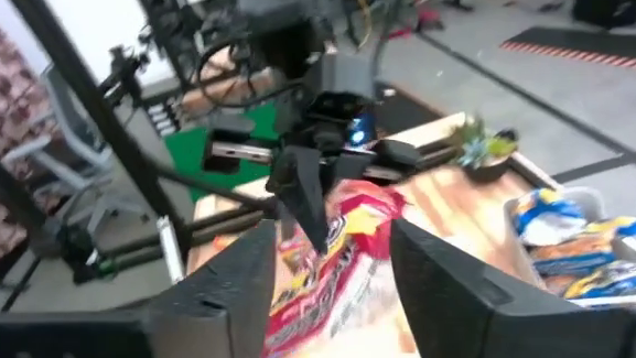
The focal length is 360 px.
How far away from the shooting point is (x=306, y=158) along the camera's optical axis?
0.867 feet

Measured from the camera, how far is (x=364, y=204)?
0.22 m

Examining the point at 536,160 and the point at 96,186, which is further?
the point at 96,186

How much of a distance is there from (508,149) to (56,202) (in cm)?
293.0

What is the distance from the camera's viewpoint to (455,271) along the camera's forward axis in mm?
72

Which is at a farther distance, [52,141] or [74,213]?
[74,213]

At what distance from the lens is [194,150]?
1.78 meters

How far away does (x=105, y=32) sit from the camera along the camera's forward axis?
2.73 meters

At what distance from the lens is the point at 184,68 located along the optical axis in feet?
6.30

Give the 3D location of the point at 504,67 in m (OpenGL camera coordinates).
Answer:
(1.557, 0.933, -3.017)

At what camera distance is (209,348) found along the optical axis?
0.166ft

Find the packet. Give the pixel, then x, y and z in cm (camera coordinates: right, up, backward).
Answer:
(336,256), at (1.1, -4.6, -21.4)

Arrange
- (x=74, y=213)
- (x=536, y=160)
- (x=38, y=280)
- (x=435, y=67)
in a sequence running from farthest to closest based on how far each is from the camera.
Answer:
(x=435, y=67) → (x=74, y=213) → (x=38, y=280) → (x=536, y=160)

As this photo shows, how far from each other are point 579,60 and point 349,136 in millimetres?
3333

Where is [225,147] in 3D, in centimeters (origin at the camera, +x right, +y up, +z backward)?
(-6.9, 2.4, -26.4)

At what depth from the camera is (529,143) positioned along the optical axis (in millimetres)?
2163

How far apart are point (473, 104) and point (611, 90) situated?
832mm

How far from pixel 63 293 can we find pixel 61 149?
89.2 centimetres
